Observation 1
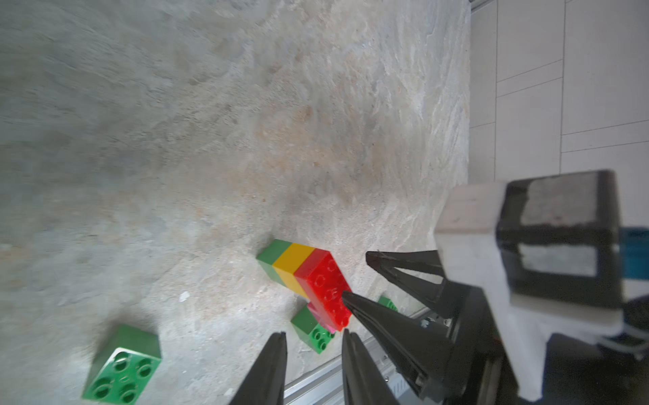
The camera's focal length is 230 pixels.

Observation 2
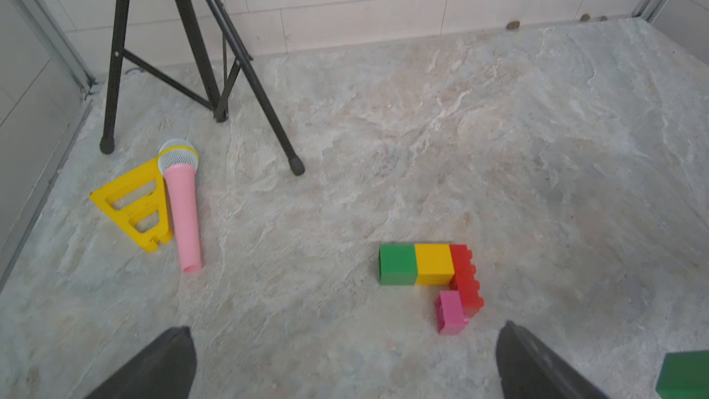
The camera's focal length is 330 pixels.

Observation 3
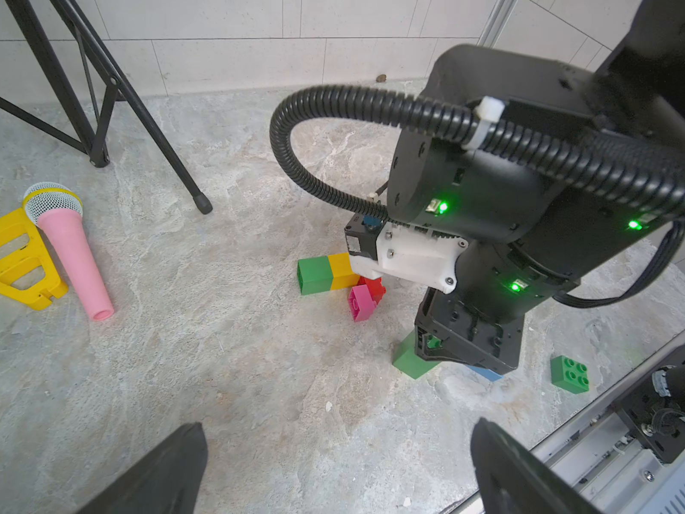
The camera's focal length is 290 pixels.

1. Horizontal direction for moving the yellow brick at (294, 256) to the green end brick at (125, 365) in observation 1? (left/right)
left
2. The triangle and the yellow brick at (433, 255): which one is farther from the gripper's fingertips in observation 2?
the triangle
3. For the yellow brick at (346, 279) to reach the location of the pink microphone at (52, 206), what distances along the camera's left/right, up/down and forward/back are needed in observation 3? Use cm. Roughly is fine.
33 cm left / 8 cm up / 4 cm back
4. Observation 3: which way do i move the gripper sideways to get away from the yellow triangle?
right
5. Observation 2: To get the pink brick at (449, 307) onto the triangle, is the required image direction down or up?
up
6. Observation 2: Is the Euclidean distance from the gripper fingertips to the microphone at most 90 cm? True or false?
true
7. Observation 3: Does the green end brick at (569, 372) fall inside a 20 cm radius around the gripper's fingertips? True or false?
false
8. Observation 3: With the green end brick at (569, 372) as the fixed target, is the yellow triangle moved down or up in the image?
down
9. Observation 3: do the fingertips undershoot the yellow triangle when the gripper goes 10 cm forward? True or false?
true
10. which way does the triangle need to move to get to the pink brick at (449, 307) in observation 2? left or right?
right
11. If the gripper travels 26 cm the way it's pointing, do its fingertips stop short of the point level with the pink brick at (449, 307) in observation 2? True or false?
false
